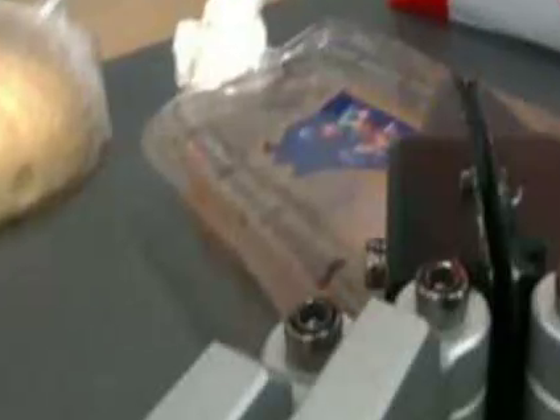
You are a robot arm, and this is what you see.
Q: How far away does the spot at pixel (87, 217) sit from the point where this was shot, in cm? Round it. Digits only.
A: 30
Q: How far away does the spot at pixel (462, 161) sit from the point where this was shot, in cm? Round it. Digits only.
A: 12
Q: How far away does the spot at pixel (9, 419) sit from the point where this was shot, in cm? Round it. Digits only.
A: 22
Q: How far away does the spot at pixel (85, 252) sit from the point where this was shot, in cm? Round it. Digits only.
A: 28
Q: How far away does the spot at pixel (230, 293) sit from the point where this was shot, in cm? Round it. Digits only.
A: 25
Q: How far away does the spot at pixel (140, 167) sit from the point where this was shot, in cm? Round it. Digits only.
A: 33
